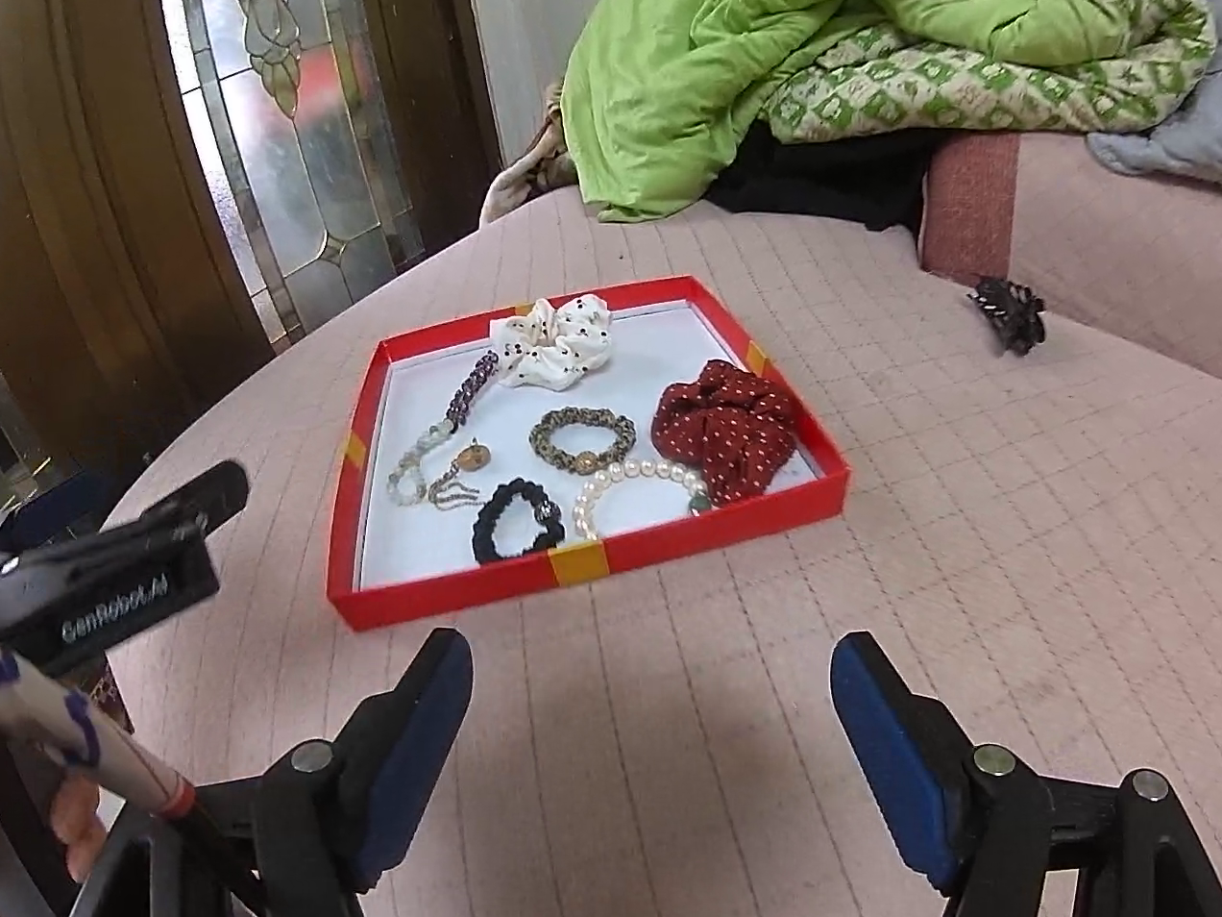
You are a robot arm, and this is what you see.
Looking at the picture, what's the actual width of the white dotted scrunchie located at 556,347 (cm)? That'd be about 8.2 cm.
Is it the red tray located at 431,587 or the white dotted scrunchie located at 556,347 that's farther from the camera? That's the white dotted scrunchie.
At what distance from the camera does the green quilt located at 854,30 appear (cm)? About 50.9 cm.
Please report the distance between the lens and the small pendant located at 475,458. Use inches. The camera is 13.2 in from the small pendant located at 475,458.
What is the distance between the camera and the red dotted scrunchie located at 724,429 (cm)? I'd estimate 29.9 cm.
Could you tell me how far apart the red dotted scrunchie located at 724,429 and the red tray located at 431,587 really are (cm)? Somewhere around 16.4 cm.
